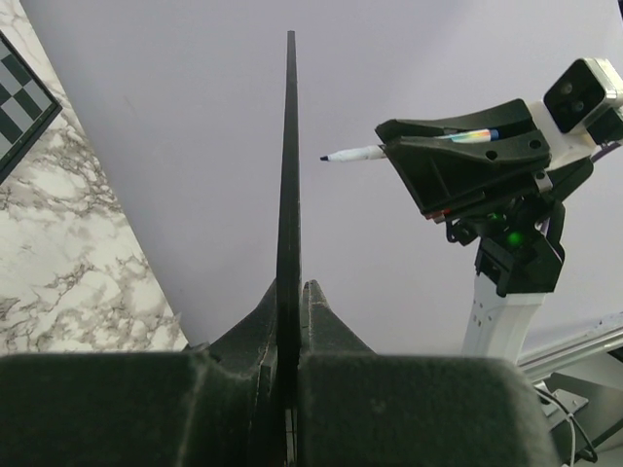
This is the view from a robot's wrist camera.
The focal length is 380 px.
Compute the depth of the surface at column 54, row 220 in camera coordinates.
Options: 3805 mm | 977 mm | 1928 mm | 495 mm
495 mm
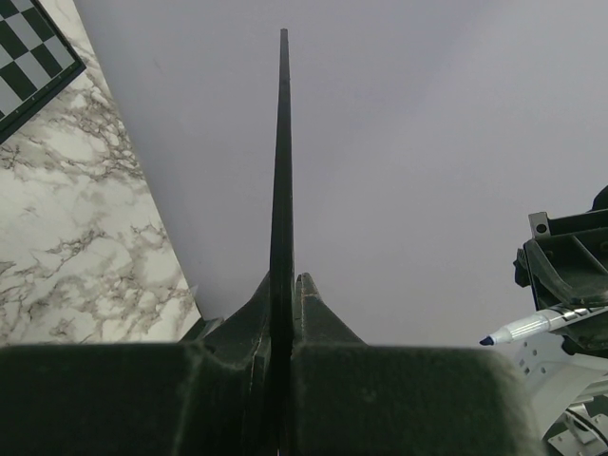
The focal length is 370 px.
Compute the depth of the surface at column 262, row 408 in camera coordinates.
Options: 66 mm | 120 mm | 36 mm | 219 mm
66 mm
